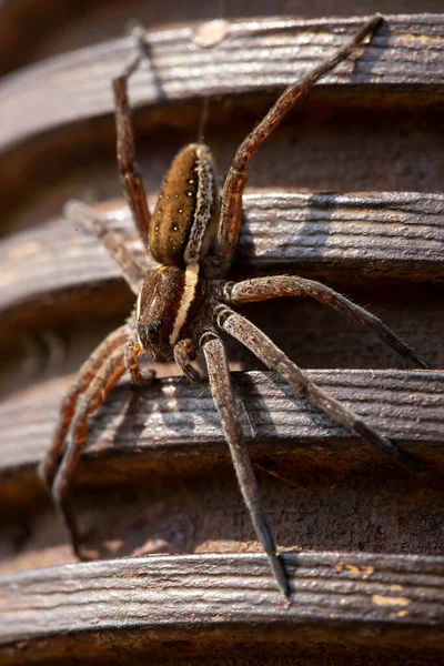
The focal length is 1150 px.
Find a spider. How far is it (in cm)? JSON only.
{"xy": [200, 303], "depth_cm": 12.3}
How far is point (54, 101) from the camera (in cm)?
12.4
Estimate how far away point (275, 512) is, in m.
0.102
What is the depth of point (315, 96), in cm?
11.1
